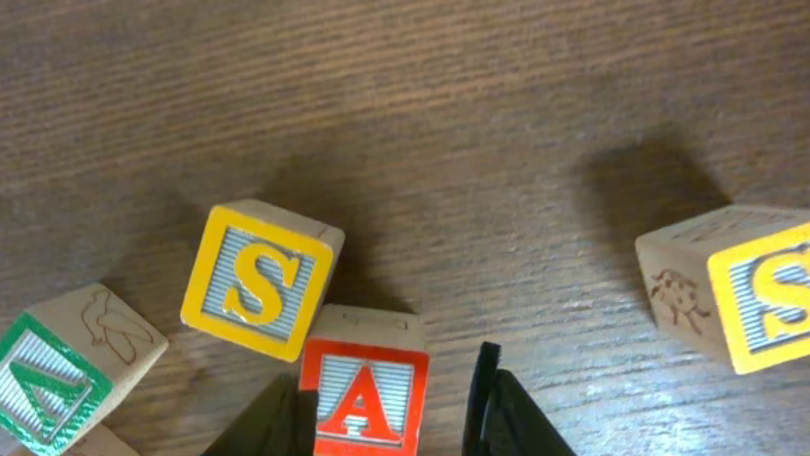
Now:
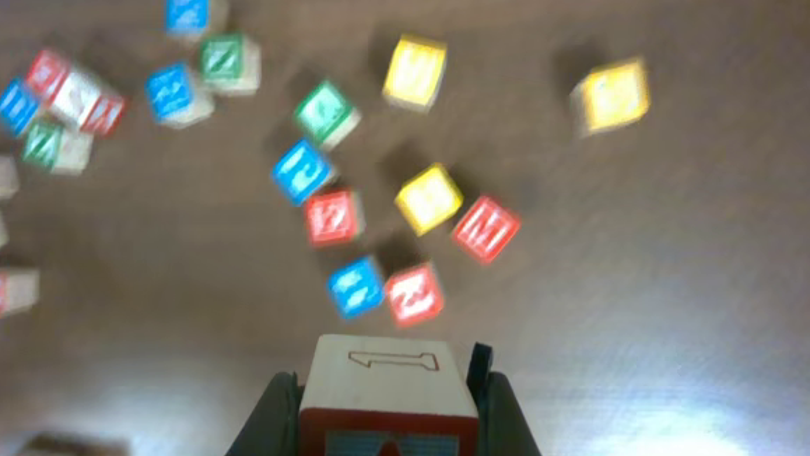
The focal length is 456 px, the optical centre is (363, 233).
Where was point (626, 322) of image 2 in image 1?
out of view
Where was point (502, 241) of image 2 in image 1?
out of view
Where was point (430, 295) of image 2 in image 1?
out of view
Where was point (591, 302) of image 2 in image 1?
out of view
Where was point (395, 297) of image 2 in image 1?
out of view
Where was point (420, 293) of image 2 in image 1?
out of view
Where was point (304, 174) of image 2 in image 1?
out of view
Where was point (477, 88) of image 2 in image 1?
[418, 253]
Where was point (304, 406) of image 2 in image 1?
on the gripper
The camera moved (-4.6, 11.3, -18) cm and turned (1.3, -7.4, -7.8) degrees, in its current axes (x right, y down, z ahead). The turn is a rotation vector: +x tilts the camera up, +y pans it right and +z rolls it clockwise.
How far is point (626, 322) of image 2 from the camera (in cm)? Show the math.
Match in image 1: out of view, so can't triangulate
Depth by eye ≈ 30.7 cm
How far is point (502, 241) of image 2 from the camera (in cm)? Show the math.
Match in image 1: out of view, so can't triangulate
Depth by eye ≈ 28.8 cm
